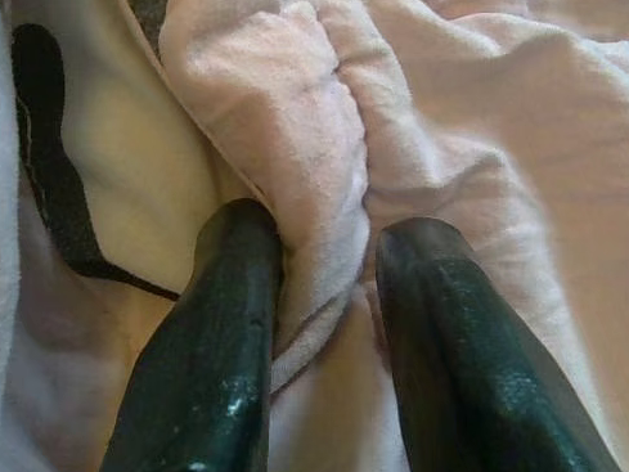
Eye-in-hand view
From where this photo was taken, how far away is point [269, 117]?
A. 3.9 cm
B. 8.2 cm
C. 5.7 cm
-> B.
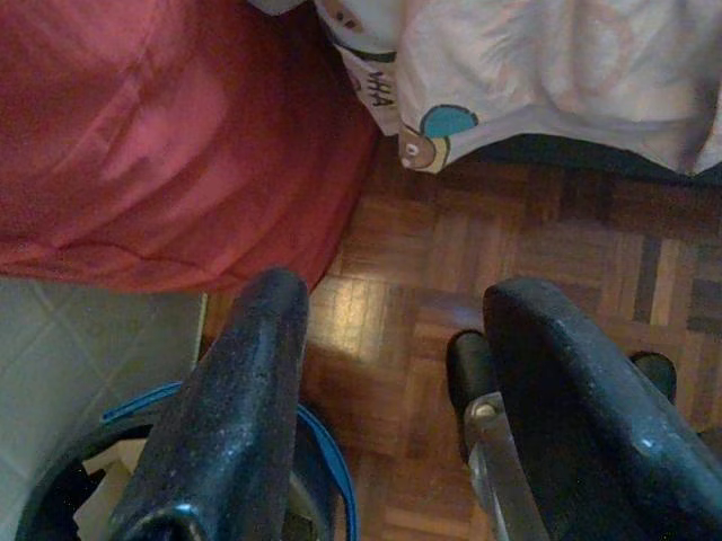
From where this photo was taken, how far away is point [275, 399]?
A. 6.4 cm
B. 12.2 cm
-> A.
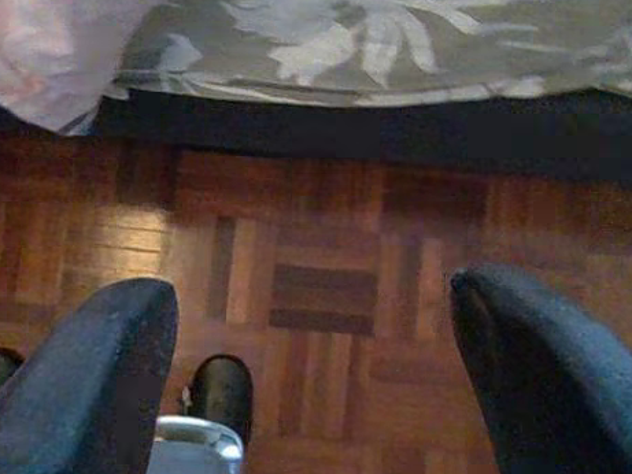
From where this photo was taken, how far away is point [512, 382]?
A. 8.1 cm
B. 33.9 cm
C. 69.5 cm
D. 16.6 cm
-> A.
